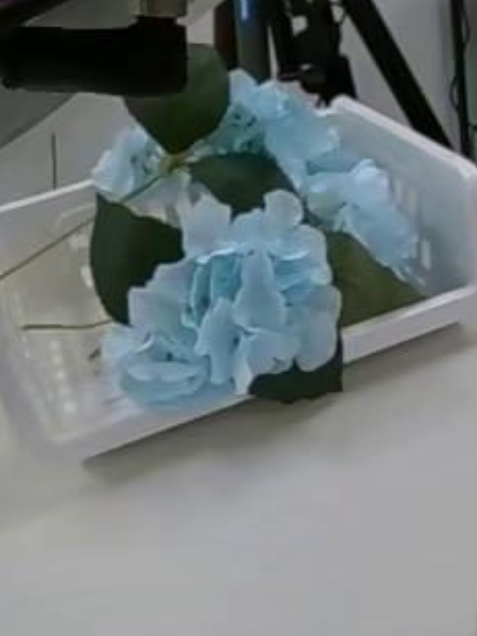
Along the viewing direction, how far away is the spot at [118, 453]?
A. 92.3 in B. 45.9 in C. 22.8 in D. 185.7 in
C.
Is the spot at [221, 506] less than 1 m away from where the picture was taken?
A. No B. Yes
B.
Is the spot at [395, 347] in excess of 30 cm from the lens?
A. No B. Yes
B.
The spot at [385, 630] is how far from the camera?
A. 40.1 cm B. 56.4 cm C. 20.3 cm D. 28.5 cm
A.
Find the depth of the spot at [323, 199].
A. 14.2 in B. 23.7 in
B.
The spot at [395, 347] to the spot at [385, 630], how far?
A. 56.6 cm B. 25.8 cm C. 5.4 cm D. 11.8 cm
B.
